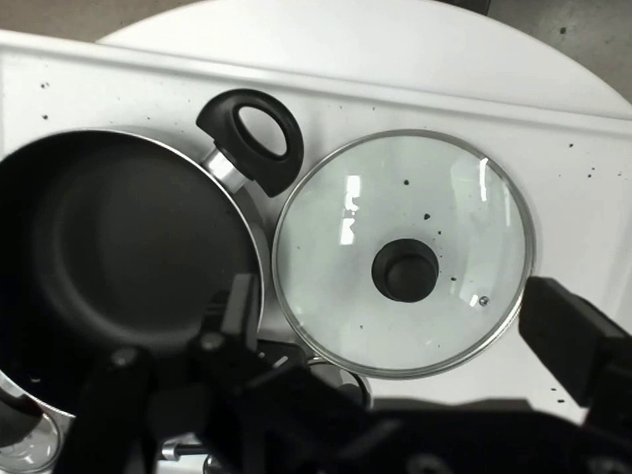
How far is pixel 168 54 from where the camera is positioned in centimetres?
43.6

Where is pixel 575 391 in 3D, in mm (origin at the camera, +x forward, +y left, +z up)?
(137, -72, -43)

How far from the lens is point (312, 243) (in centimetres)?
47.8

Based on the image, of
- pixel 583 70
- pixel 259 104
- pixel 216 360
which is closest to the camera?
pixel 216 360

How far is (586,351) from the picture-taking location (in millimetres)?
131

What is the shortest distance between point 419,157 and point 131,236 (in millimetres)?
302

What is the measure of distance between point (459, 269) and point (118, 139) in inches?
13.56

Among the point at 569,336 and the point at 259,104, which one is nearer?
the point at 569,336

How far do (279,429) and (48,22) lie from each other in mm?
1437

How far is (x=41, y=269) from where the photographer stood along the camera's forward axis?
0.49 meters

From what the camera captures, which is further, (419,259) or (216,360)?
(419,259)

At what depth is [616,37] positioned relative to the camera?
1228 mm

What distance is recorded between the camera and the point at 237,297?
0.450 ft

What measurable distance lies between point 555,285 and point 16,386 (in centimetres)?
45.9

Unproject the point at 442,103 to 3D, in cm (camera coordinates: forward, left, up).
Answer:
(43.6, -11.3, 11.9)

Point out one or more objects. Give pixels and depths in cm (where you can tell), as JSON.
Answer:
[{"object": "glass lid", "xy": [334, 289]}, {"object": "white tray", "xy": [467, 109], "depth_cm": 43.7}, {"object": "black pot", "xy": [131, 230], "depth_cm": 49.7}]

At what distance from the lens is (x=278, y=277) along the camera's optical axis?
1.597ft

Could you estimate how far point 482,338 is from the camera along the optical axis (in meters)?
0.50
